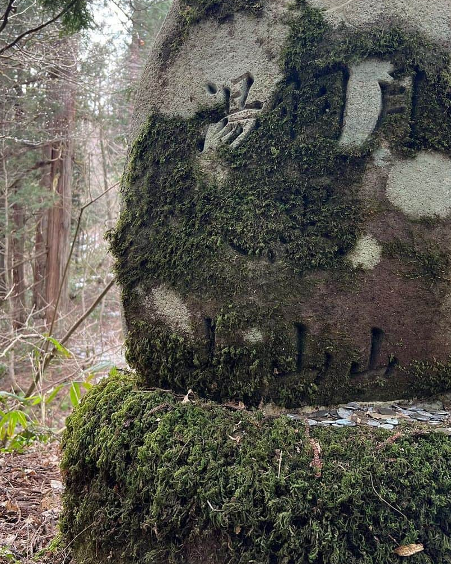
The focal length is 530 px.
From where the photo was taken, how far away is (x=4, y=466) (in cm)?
319

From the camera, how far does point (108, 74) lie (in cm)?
935

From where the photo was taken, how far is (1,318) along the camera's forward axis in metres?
8.23

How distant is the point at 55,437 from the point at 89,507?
247 centimetres

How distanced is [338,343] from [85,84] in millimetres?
7584

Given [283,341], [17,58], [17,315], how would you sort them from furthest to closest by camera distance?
[17,315]
[17,58]
[283,341]

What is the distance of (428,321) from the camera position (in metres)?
1.79

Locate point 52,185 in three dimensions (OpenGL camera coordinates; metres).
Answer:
(-3.30, 1.83, -9.95)

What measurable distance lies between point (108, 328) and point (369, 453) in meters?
9.11

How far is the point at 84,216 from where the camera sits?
34.8 feet

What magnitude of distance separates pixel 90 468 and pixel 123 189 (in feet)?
3.41

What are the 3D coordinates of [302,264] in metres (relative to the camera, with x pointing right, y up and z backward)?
(0.26, 0.06, -1.80)

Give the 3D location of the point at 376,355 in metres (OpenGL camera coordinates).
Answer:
(0.50, -0.24, -1.81)

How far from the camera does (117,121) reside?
972 centimetres

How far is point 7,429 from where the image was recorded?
4.01 metres

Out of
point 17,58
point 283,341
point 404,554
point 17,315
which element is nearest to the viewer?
point 404,554

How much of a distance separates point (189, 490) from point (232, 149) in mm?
1136

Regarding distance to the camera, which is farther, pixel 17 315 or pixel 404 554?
pixel 17 315

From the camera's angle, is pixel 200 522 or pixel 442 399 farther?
pixel 442 399

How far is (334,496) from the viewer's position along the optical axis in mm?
1492

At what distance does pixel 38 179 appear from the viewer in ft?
32.4

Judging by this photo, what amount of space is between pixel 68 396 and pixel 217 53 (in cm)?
579
